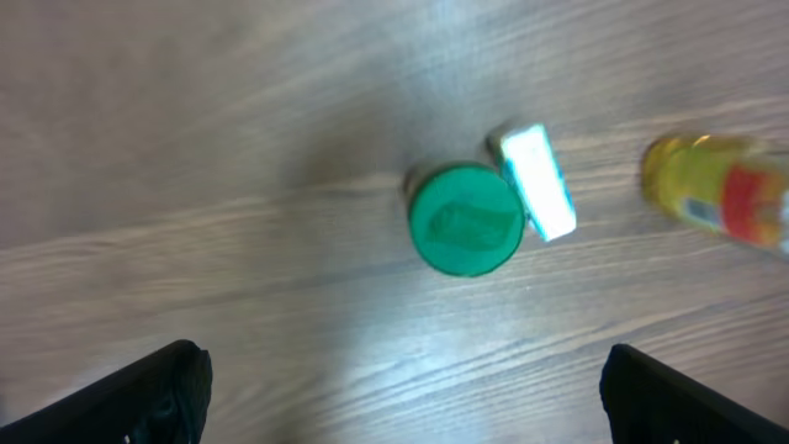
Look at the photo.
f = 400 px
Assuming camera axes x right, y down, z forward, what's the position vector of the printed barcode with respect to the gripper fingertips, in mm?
[190, -41, 149]
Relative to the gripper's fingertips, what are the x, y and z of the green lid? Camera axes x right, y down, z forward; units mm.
[40, -37, 126]
